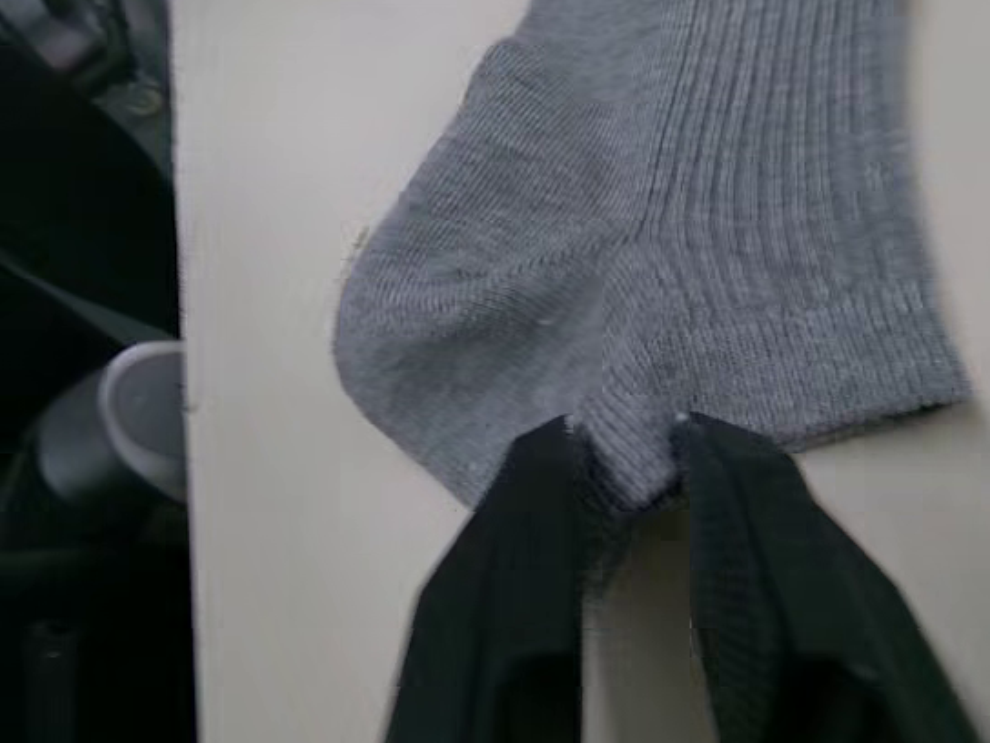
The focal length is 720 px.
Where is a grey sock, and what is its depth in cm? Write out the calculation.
Pixel: (656, 221)
Edge pixels: (366, 247), (909, 176)
Size in pixels = √((909 - 366)² + (247 - 176)²) = 548 px
True size ≈ 9.4 cm
Distance from the camera = focal length × true size / size in pixels = 720 × 9.4 / 548 = 12.4 cm
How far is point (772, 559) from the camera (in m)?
0.065
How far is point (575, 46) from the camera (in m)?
0.147
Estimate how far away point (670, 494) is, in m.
0.097
